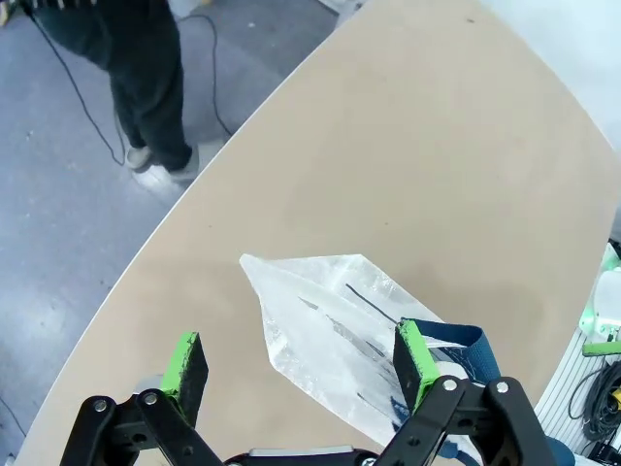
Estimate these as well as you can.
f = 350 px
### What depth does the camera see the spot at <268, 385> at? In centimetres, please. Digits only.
37.8

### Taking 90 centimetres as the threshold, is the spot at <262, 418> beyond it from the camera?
No.

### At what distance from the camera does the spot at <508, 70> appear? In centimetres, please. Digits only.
47.9

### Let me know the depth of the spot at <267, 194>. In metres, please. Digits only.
0.393

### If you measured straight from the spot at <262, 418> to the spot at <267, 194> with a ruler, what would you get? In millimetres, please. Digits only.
262

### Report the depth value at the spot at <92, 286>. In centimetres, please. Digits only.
117.0

